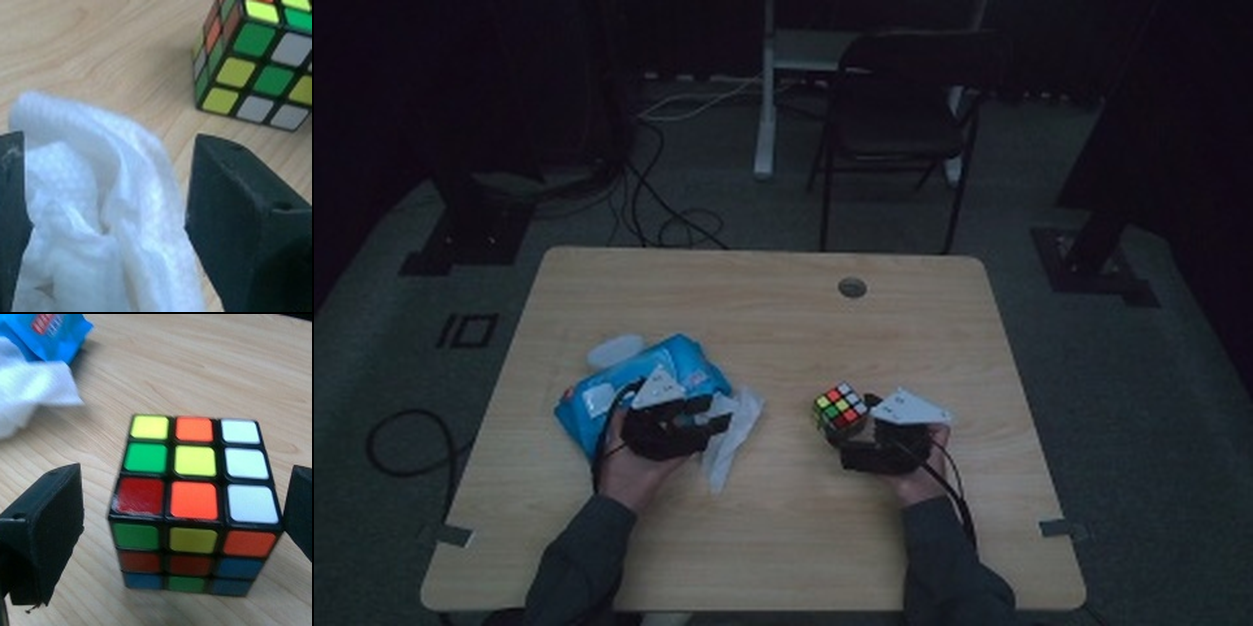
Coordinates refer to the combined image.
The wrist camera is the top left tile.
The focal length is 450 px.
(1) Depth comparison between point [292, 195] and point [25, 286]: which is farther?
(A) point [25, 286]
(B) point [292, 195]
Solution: A
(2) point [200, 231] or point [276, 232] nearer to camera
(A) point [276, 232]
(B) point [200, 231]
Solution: A
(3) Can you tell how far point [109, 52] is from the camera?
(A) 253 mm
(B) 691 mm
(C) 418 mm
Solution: A
